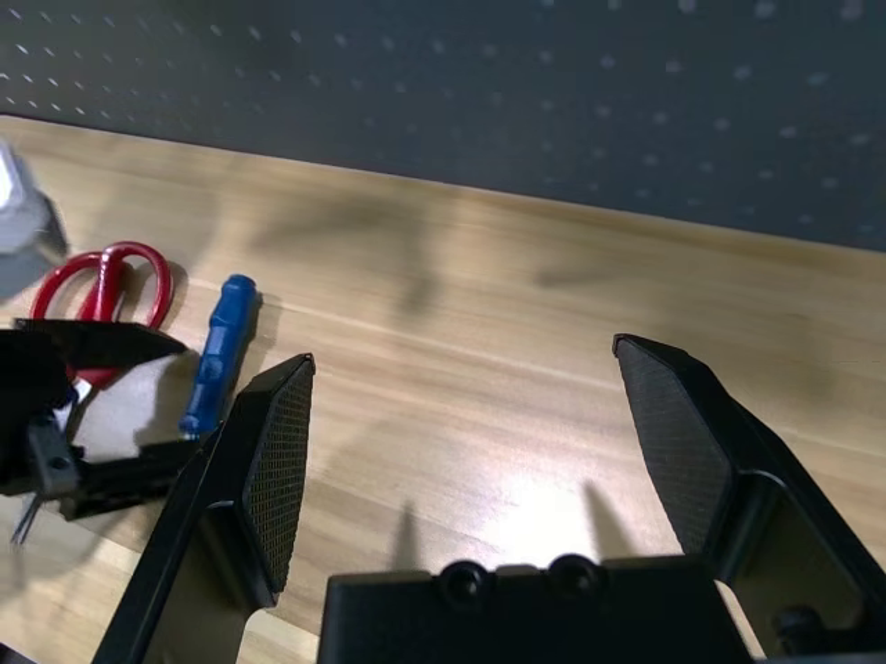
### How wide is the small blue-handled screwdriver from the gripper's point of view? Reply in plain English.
The small blue-handled screwdriver is approximately 1.6 cm in width.

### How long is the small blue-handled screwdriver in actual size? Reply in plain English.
Along its longest axis, the small blue-handled screwdriver measures 7.8 cm.

